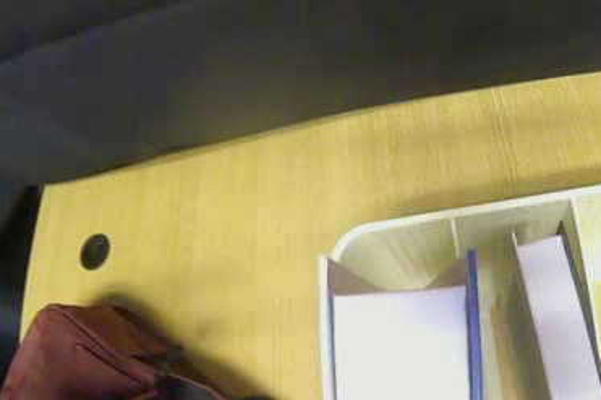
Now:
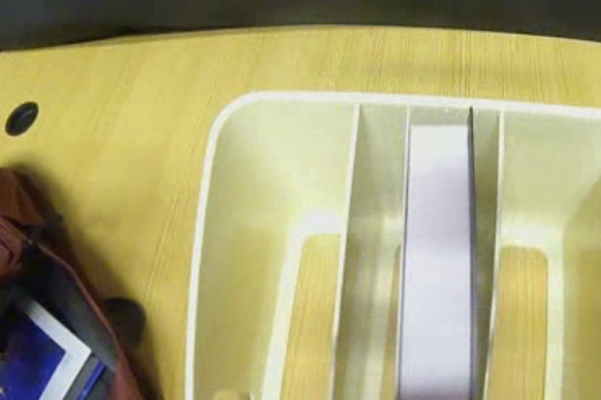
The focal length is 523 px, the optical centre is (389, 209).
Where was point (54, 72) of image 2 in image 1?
[110, 199]
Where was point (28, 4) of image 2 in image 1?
[76, 148]
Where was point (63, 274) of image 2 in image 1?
[200, 392]
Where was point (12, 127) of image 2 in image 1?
[87, 260]
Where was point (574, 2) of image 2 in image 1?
[589, 51]
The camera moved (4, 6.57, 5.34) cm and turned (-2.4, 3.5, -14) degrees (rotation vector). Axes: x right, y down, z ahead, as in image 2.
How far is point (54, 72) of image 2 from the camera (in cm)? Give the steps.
Match in image 1: (110, 199)
Lens distortion: too large to triangulate
Estimated depth ≈ 57.0 cm
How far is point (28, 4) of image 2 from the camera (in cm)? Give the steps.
Match in image 1: (76, 148)
Lens distortion: too large to triangulate
Estimated depth ≈ 42.9 cm
